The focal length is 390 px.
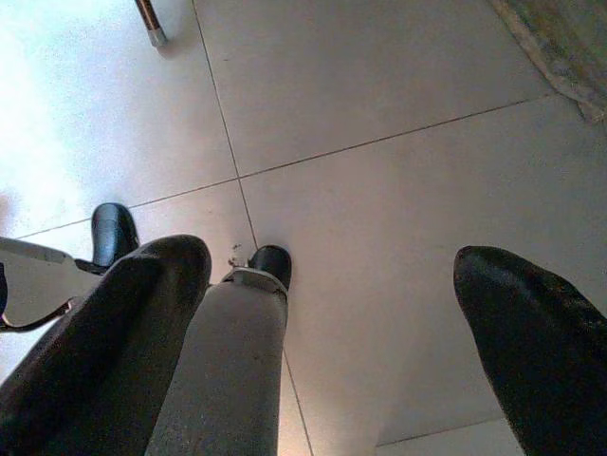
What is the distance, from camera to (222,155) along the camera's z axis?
615 mm

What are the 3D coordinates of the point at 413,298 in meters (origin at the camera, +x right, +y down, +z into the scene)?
(0.177, 0.122, 0.623)

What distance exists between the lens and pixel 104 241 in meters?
0.604

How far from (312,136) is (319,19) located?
0.180 metres

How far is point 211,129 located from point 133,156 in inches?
5.35

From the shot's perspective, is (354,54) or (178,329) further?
(354,54)

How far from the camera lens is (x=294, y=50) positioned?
0.601 meters

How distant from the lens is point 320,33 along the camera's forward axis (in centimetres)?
59.8

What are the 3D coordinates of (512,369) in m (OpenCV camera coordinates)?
(0.042, 0.029, 0.077)

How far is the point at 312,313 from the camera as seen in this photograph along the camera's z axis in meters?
0.631

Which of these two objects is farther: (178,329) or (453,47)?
(453,47)

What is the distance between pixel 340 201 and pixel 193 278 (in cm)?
53.1

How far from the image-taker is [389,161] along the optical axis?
610 mm

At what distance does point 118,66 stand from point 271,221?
35.2 cm

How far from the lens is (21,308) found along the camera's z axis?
34.5 centimetres

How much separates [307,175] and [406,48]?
250 millimetres

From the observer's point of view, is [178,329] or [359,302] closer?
[178,329]

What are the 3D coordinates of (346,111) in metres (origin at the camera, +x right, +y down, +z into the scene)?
(0.067, -0.176, 0.606)

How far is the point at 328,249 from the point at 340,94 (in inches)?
9.67

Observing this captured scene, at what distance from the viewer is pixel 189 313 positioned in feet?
0.309

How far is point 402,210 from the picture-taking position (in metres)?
0.615
